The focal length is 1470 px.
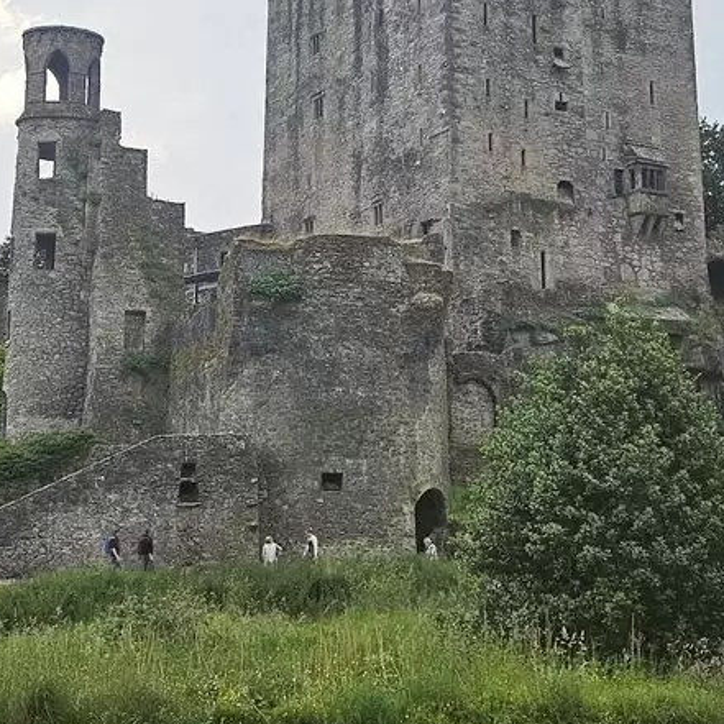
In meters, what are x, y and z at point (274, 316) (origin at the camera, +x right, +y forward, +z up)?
(-1.81, 30.60, 0.96)

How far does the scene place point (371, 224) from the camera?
4690cm

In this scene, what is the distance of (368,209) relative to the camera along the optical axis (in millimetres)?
47283

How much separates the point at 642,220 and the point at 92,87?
17746 mm

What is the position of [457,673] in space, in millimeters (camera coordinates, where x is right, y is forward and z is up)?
(917, 14281, -2993)

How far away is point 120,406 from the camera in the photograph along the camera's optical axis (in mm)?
36216

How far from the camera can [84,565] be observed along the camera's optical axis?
2737 cm

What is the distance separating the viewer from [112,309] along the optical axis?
121 feet

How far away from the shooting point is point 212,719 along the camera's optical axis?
13.2 meters

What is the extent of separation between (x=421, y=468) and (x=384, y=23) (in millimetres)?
21479

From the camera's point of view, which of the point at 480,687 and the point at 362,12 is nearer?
the point at 480,687

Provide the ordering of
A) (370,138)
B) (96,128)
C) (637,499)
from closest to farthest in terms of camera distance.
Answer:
(637,499) → (96,128) → (370,138)

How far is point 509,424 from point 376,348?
10.6 metres

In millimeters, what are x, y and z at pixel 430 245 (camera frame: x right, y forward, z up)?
(2027, 43015, 3427)

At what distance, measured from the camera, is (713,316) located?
46334 mm

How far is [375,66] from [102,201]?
13.7 metres

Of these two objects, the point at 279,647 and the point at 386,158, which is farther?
the point at 386,158

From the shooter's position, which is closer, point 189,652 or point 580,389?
point 189,652

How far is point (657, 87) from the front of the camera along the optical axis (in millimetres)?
48626

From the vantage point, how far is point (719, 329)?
45.9 m

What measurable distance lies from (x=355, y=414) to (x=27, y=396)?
1131 cm

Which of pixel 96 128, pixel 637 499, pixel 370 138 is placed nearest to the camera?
pixel 637 499

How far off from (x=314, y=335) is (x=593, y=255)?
1742 cm
